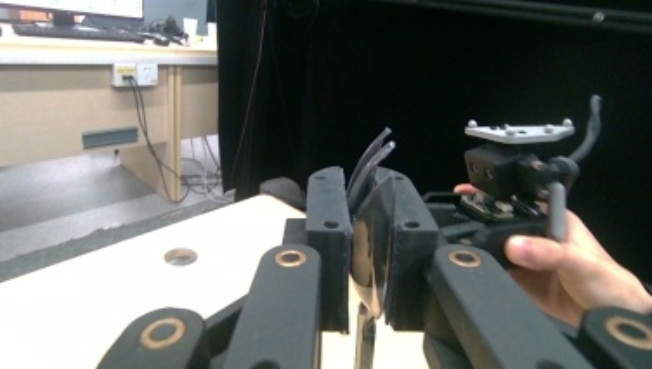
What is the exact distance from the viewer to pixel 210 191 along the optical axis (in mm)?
1966

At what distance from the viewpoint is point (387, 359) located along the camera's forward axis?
0.46 metres

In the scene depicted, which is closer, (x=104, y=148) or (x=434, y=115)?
(x=434, y=115)

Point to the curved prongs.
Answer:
[370, 155]

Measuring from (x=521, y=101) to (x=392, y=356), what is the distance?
2.945ft

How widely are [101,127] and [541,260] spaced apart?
1595 millimetres

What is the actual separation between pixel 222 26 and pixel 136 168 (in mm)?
1001

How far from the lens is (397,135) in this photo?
1.37m

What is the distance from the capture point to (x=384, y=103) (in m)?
1.37

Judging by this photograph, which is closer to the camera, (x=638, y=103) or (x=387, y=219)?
(x=387, y=219)

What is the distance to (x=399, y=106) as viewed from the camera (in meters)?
1.33

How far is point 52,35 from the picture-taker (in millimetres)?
1388

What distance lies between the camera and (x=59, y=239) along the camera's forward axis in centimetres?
142.7

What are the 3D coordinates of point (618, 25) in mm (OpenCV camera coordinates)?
(673, -368, 870)

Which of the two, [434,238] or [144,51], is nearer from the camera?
[434,238]

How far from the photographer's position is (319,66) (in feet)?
5.00

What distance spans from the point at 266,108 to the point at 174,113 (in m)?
0.42

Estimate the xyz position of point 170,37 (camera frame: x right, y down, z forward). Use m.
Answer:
(-0.726, -0.690, 1.726)
